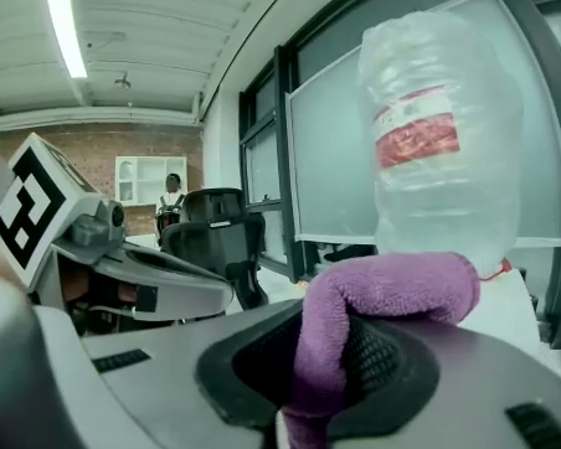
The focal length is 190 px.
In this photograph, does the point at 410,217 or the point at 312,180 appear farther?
the point at 312,180

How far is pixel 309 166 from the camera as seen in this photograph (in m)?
1.328

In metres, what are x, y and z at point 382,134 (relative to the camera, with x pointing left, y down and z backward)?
(-0.161, -0.145, -0.249)

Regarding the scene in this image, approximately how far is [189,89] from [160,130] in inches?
31.40

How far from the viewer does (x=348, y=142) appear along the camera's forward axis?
1.007 meters

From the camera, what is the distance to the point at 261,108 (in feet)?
6.600

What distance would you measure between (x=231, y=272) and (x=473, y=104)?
3.595 ft

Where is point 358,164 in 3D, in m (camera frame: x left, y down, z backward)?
(-0.440, -0.348, -0.978)

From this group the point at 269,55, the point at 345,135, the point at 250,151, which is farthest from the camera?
the point at 250,151

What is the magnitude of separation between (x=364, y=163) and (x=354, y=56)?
71.7cm

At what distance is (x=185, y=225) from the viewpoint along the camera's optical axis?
2.712 feet

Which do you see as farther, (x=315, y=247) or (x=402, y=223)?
(x=315, y=247)

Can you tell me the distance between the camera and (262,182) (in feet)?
6.476

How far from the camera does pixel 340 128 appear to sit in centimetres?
103.3

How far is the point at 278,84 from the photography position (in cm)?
139.6

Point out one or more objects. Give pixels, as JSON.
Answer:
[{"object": "purple cloth", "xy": [390, 288]}]

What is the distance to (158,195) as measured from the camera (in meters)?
2.574

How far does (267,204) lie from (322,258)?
72.8cm
